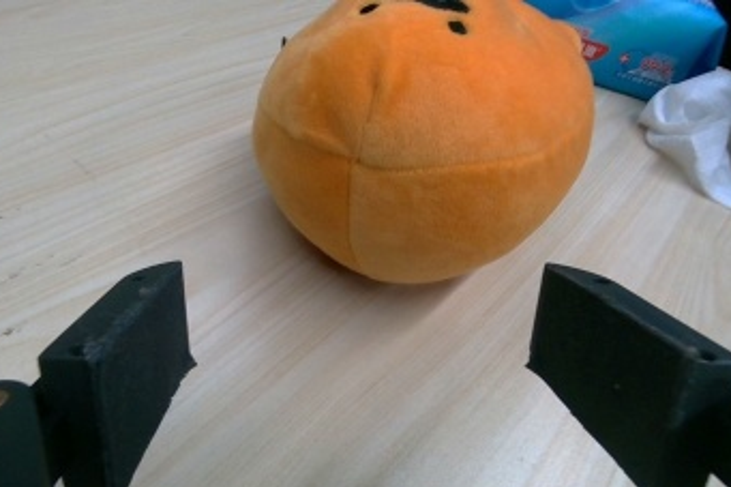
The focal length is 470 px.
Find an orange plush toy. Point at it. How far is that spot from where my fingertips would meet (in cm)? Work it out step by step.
Where the fingertips would meet: pixel (358, 288), depth ~ 11.4 cm
Orange plush toy: pixel (421, 138), depth ~ 12.7 cm
Ahead = object depth - fingertip depth = 12.7 - 11.4 = 1.3 cm
Right of the fingertips ~ 1.8 cm
Down from the fingertips ~ -4.0 cm
Straight-line distance = sqrt(ahead**2 + right**2 + down**2) = sqrt(1.3**2 + 1.8**2 + (-4.0)**2) = 4.6 cm
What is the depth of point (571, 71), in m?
0.15
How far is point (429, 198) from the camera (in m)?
0.13
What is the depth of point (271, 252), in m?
0.20
